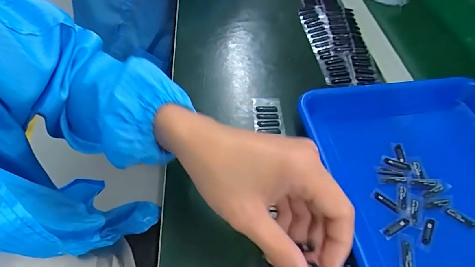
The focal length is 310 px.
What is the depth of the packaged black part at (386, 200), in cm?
31.5
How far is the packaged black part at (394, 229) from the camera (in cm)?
29.6
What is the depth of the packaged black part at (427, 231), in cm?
29.7
